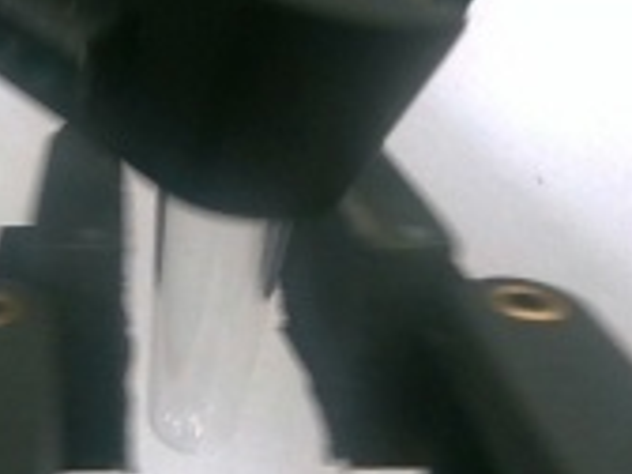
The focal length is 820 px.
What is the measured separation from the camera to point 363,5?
6.8cm

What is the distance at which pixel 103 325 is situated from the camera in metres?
0.078

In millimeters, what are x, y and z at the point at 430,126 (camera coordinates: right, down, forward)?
(35, -36, 271)

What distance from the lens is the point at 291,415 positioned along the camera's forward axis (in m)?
0.214

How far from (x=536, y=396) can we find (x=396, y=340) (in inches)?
0.72

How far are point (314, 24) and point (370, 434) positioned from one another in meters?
0.043

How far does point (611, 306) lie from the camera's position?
23.7 cm

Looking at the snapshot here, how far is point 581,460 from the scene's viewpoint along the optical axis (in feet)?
0.199

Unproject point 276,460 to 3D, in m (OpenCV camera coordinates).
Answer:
(-0.011, 0.055, 0.207)

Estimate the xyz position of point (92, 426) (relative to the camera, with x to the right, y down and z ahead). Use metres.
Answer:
(-0.022, 0.019, 0.080)

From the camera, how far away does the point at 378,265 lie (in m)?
0.081

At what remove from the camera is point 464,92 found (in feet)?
0.920

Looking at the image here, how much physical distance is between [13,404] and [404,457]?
0.043m

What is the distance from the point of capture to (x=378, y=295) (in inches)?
3.21

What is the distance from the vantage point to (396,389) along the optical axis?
0.086m
